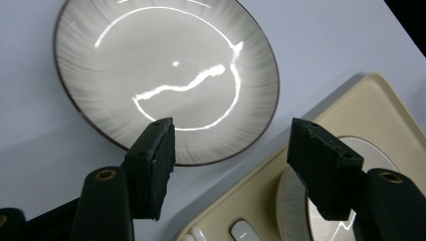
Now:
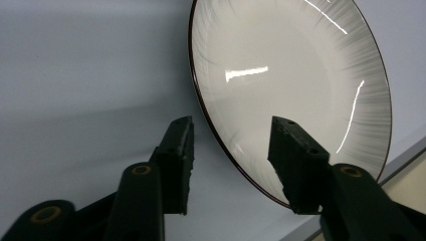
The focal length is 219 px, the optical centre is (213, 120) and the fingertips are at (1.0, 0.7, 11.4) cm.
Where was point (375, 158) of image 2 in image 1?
[268, 111]
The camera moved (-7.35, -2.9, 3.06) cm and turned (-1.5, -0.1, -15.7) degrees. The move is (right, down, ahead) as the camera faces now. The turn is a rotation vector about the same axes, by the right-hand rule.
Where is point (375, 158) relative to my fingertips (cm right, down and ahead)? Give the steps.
Same point in image 1: (268, 111)
Lens distortion: small
Without the rotation = (268, 111) rotated by (1.5, 0.1, 15.7) degrees = (270, 121)
Disparity in x = 270 - 375 = -105 px
Pixels from centre = 270 - 213 = 57 px
Depth = (focal length * move right - pixels from centre * move ahead) / disparity = (219 * (-7.35) - 57 * 3.06) / (-105) = (-1609.65 - 174.42) / (-105) = -1784.07 / (-105) = 17.0 cm
Right of the camera = (x - centre x) * depth / focal length = (375 - 213) * 17.0 / 219 = 12.6 cm
Down from the camera = (y - centre y) * depth / focal length = (158 - 120) * 17.0 / 219 = 2.9 cm
From the fingertips = (right, down, depth) - fingertips = (12.6, 2.9, 17.0) - (1.0, 0.7, 11.4) = (11.6, 2.2, 5.6) cm
Between the fingers? no
